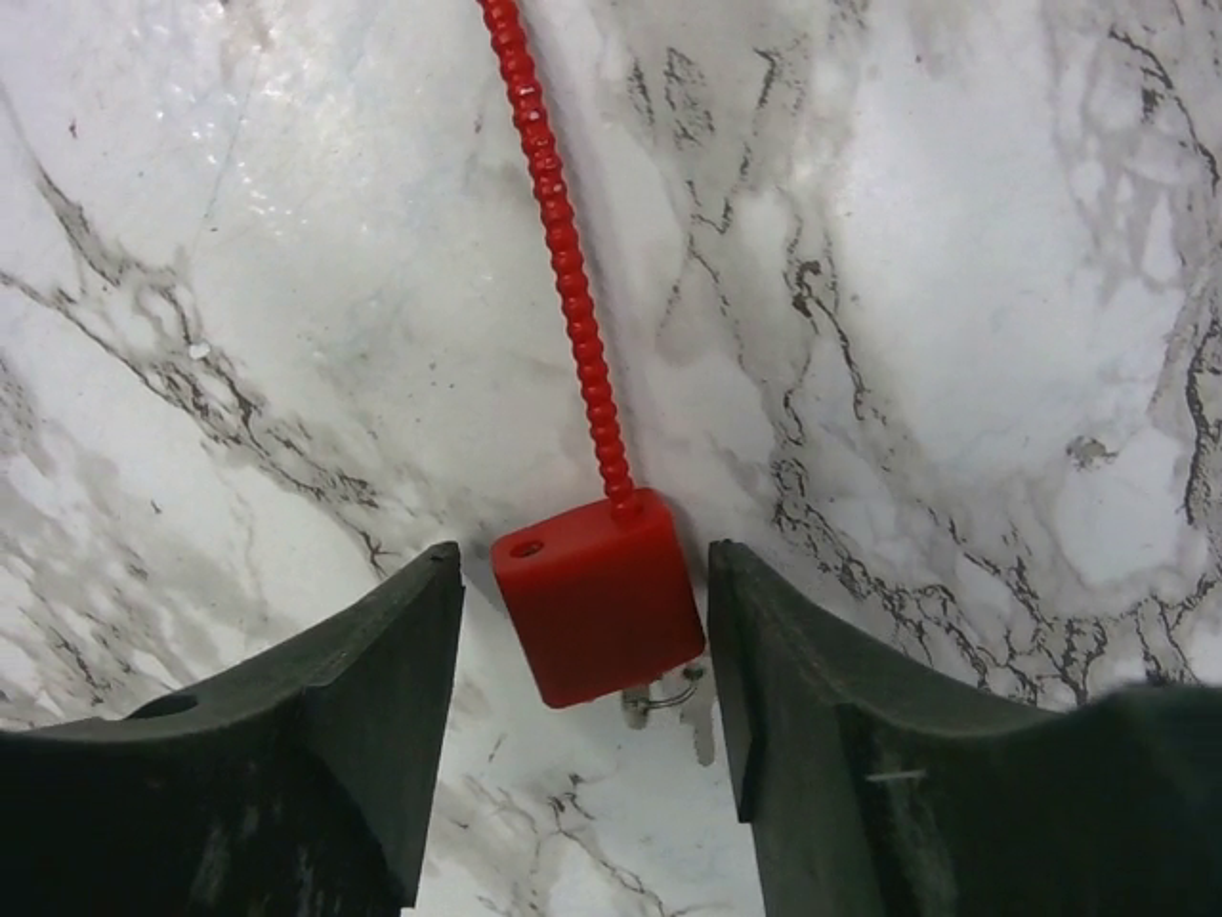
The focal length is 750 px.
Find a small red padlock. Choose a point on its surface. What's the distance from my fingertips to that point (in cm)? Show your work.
Where the fingertips would meet: pixel (587, 562), depth ≈ 14.9 cm
Small red padlock: pixel (596, 587), depth ≈ 13.3 cm
Ahead = object depth - fingertip depth = 13.3 - 14.9 = -1.6 cm
Right of the fingertips ≈ 0.2 cm
Down from the fingertips ≈ 0.2 cm
Distance = √(ahead² + right² + down²) = √((-1.6)² + 0.2² + 0.2²) = 1.6 cm
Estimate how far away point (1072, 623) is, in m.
0.151
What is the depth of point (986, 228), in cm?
12.2
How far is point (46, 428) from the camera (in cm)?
15.4
